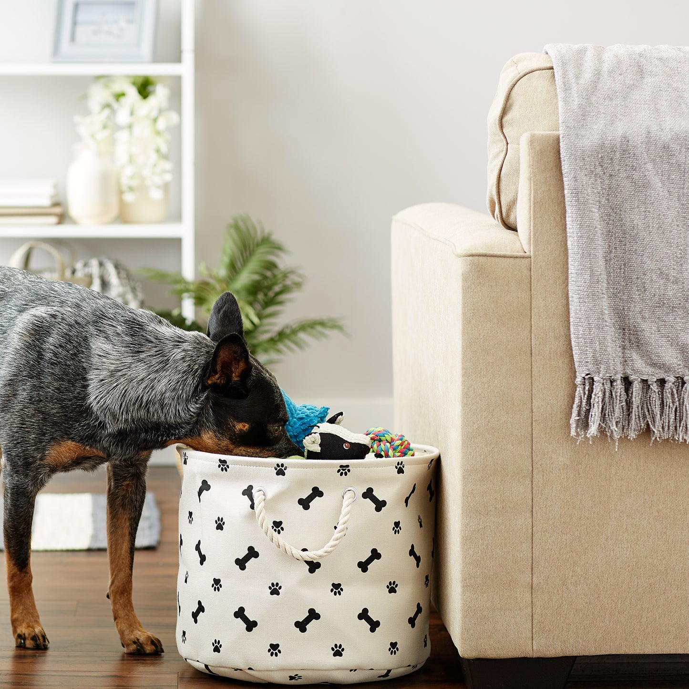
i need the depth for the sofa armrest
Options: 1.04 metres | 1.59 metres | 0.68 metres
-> 1.59 metres
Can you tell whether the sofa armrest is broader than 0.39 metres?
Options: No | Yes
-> No
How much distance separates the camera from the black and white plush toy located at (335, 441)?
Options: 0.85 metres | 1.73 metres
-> 1.73 metres
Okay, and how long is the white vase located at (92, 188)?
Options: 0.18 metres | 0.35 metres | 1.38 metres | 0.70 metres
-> 0.18 metres
